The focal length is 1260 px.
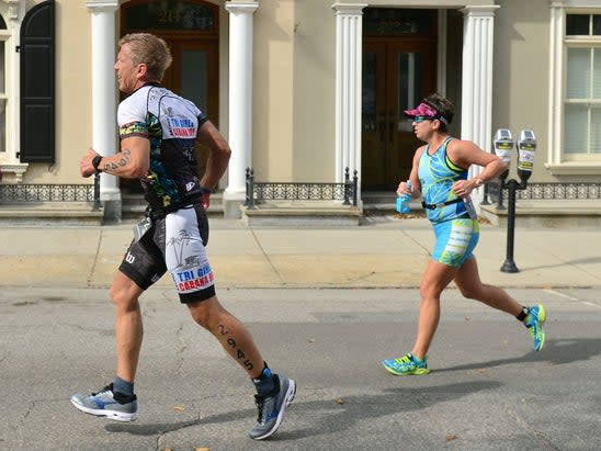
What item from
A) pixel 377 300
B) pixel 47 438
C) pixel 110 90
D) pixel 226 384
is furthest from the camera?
pixel 110 90

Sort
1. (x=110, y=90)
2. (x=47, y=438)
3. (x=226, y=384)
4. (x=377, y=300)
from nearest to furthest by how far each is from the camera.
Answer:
(x=47, y=438) < (x=226, y=384) < (x=377, y=300) < (x=110, y=90)

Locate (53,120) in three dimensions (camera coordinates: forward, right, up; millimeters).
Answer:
(17131, -3352, 1427)

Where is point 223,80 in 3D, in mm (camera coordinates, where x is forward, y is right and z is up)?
(18002, -1102, 2063)

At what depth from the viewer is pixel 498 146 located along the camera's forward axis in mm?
11231

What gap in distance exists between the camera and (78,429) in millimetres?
6576

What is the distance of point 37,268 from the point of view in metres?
12.9

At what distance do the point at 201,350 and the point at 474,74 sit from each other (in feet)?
32.3

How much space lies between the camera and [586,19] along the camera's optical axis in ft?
60.1

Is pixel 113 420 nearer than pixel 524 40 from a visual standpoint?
Yes

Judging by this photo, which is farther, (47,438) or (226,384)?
(226,384)

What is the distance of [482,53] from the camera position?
17.6 m

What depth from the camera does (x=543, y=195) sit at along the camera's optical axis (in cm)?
1788

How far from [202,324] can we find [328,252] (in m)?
7.81

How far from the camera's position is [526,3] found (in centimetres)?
1789

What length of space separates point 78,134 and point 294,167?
300 cm

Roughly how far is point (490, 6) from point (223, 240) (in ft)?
17.5

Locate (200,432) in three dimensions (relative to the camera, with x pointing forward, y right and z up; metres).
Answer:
(6.52, -0.52, -1.07)

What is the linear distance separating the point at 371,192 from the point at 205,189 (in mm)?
12073

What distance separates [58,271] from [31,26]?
17.9ft

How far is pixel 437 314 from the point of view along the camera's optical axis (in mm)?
8084

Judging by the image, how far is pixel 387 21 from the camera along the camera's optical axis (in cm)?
1912

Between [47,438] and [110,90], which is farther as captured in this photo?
[110,90]
